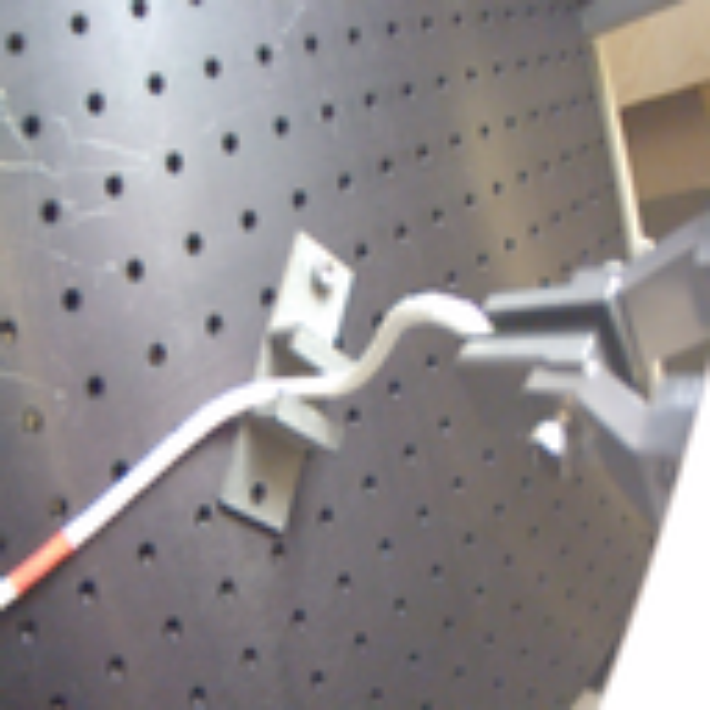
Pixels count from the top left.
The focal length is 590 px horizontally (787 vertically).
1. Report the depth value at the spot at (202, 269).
21.4 centimeters
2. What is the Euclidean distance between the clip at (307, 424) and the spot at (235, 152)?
8.6 centimeters
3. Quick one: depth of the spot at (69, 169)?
18.4 centimeters
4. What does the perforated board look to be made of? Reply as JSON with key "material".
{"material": "metal"}
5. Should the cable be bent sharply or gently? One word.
Gently
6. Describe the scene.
A white cable with a red band runs across a dark board covered in a grid of holes. It passes through a pale bracket mounted on the board, and a grey gripper on the right is at its curved end. Part of a wooden-looking surface shows in the upper right corner.
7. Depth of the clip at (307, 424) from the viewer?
20.7 centimeters
